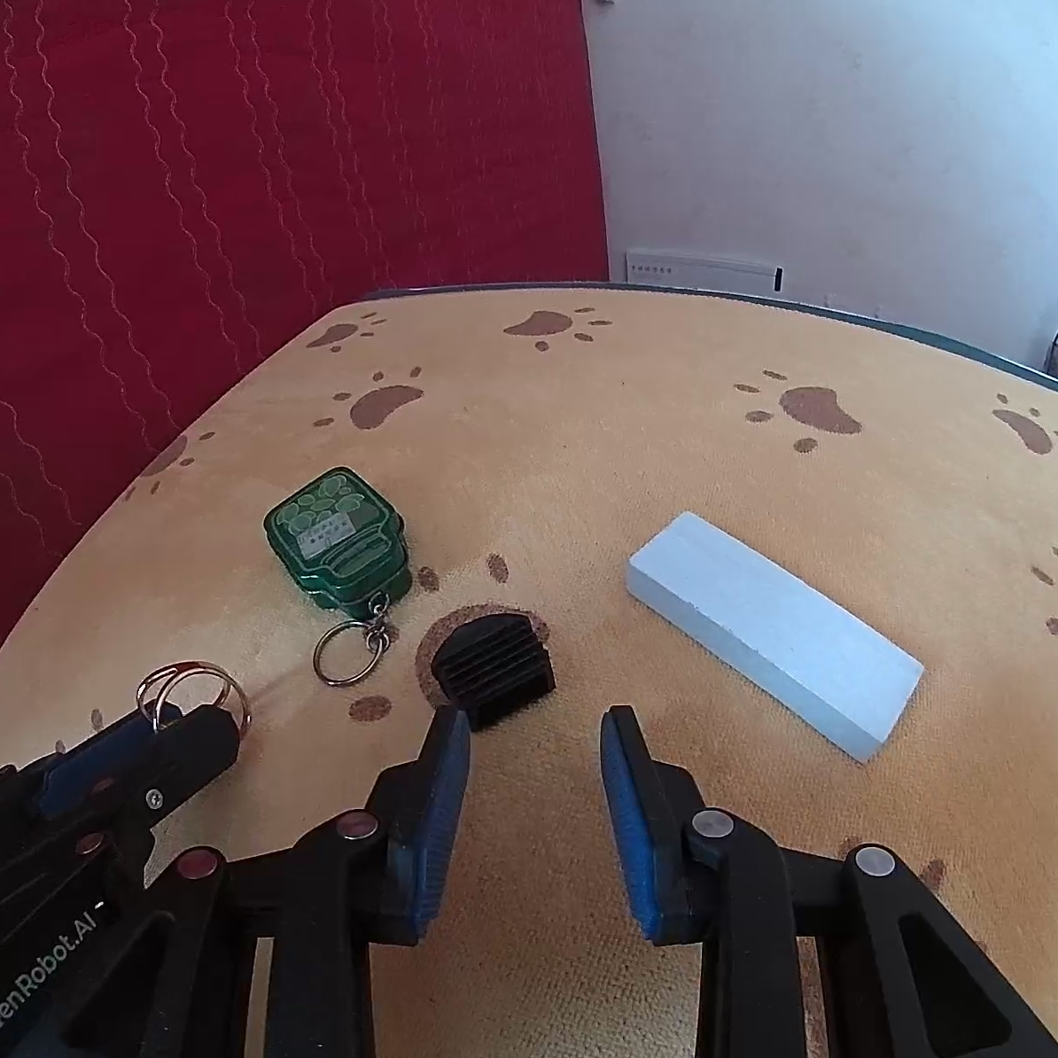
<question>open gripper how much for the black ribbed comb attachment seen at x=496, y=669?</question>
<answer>Around 3.1 centimetres.</answer>
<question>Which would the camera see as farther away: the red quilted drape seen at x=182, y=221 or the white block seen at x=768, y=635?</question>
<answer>The red quilted drape.</answer>
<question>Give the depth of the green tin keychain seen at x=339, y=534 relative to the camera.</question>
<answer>Around 17.9 centimetres.</answer>
